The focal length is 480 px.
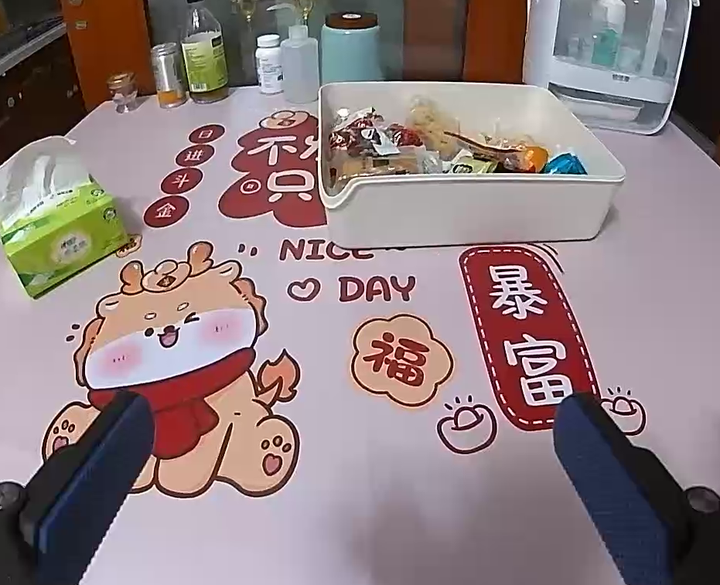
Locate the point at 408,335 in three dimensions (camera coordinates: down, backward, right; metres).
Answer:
(0.036, -0.392, 0.040)

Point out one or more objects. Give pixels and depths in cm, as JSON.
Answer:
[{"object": "green tissue box", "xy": [57, 224], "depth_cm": 39.7}, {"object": "pink printed table", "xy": [366, 556], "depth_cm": 26.4}, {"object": "white plastic bin", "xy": [469, 202], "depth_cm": 42.8}, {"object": "white lidded cabinet", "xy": [606, 38], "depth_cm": 59.7}]

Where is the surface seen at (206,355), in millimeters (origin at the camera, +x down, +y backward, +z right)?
(53, -374, -126)

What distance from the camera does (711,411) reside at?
319 millimetres

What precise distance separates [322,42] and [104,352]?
1.912ft

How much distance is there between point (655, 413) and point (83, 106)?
2.251 m

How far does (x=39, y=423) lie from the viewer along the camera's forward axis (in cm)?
31.5

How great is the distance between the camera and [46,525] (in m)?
0.059

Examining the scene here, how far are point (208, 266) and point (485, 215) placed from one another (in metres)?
0.274

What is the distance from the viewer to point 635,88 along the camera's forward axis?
60.9 centimetres

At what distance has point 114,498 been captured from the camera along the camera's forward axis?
83 millimetres

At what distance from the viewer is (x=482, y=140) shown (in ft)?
1.984

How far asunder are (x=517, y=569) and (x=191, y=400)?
10.32 inches

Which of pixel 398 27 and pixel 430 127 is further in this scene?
pixel 398 27

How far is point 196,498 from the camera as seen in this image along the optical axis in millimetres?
287

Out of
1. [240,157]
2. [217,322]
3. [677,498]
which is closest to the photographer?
[677,498]

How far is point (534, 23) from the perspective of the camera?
64.1cm

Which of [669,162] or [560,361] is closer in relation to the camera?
[560,361]
